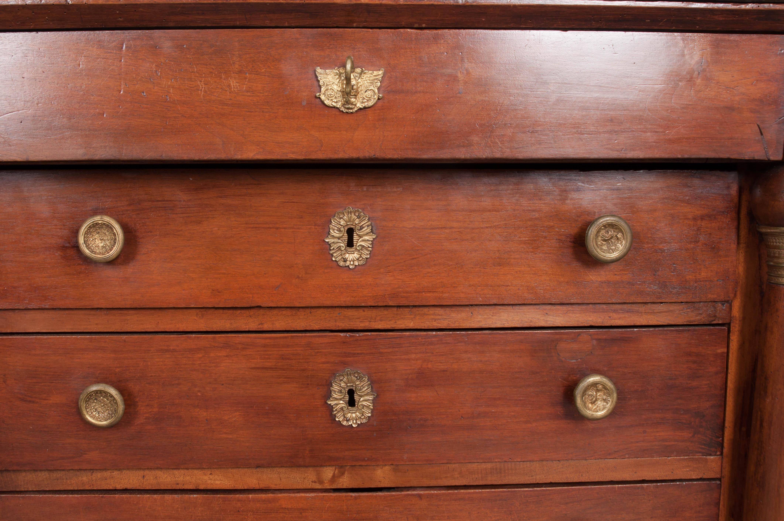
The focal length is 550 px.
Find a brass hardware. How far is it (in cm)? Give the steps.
Position in the image: (349, 87)
Edge pixels: (318, 83), (379, 86)
Apparent size = √((379 − 318)² + (86 − 83)²) = 61 px
Actual size ≈ 6.3 cm
Distance from the camera = focal length × actual size ÷ apparent size = 550 × 6.3 ÷ 61 = 56.8 cm
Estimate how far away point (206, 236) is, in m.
0.622
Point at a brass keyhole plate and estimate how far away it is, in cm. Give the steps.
Position in the image: (346, 397)
Edge pixels: (349, 369), (353, 426)
Apparent size = √((353 − 349)² + (426 − 369)²) = 57 px
Actual size ≈ 6.7 cm
Distance from the camera = focal length × actual size ÷ apparent size = 550 × 6.7 ÷ 57 = 64.6 cm
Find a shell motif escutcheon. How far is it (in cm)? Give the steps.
Position in the image: (350, 238)
Edge pixels: (350, 207), (350, 268)
Apparent size = 268 − 207 = 61 px
Actual size ≈ 6.9 cm
Distance from the camera = focal length × actual size ÷ apparent size = 550 × 6.9 ÷ 61 = 62.2 cm
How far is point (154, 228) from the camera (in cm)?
62.1
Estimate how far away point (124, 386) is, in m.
0.641
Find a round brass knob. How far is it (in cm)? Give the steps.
Position in the image: (608, 238)
Edge pixels: (595, 258), (622, 219)
Apparent size = √((622 − 595)² + (258 − 219)²) = 47 px
Actual size ≈ 5.2 cm
Distance from the camera = focal length × actual size ÷ apparent size = 550 × 5.2 ÷ 47 = 60.9 cm
